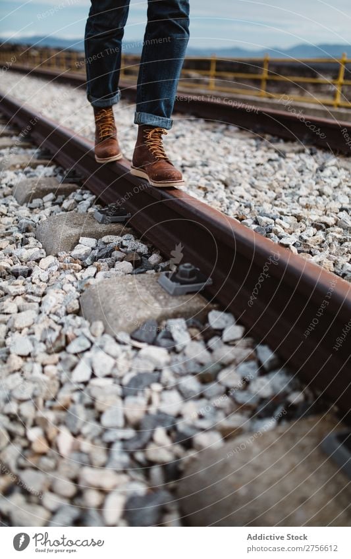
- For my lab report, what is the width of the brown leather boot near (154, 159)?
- 0.13 metres
